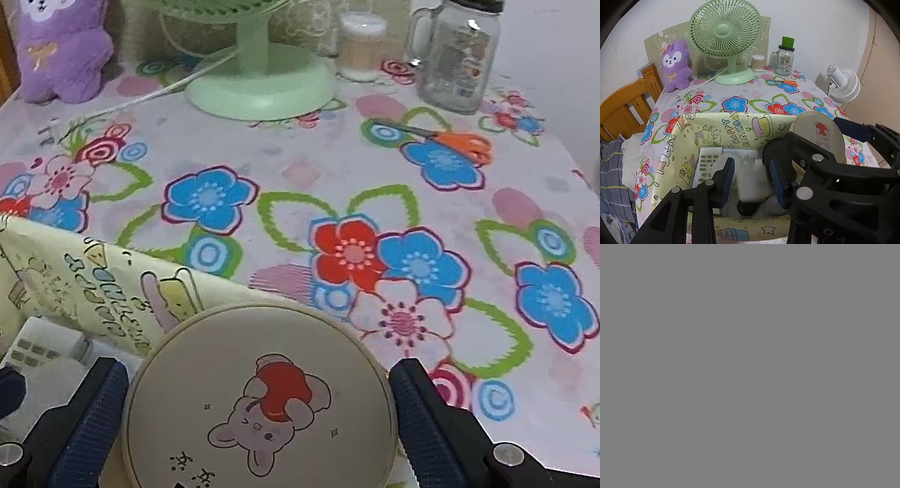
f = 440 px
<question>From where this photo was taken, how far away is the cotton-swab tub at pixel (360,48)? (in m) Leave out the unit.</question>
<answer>0.478</answer>
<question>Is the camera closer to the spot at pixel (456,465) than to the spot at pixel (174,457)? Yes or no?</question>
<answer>yes</answer>
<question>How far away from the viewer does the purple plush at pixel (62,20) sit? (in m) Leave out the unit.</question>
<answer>0.398</answer>
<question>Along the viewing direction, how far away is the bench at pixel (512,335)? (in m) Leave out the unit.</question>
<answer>0.272</answer>
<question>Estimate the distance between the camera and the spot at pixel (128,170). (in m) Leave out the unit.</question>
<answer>0.374</answer>
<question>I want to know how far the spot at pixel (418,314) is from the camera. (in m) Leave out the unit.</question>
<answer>0.281</answer>
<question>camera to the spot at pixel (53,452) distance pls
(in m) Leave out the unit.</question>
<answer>0.069</answer>
